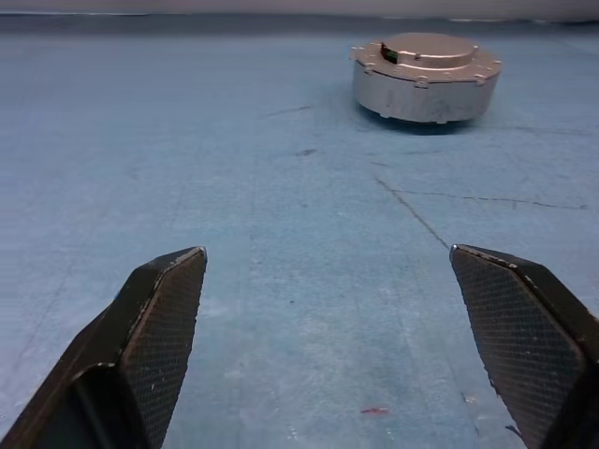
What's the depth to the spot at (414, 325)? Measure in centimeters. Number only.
13.5
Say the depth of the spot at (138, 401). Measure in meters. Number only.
0.063
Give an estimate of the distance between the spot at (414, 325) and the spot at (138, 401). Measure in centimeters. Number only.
10.0
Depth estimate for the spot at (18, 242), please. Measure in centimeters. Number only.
17.5
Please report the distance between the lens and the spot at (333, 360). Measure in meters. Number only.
0.126
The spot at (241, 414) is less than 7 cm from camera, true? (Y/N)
N.
